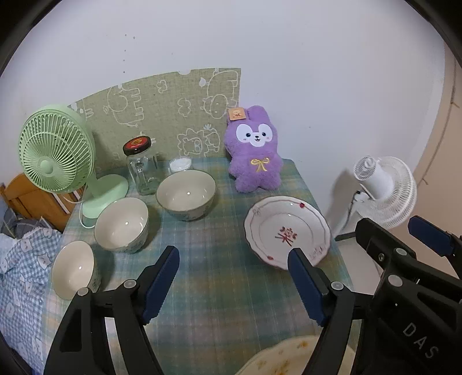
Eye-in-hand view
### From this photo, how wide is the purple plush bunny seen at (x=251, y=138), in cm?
Approx. 11.9 centimetres.

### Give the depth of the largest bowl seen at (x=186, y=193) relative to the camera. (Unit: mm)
Approx. 389 millimetres.

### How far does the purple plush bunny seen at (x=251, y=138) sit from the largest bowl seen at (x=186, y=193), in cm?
Approx. 19.5 centimetres.

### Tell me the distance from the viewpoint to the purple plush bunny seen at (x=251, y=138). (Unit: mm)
Approx. 396 millimetres.

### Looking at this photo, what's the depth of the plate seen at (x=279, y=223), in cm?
Approx. 36.5 centimetres.

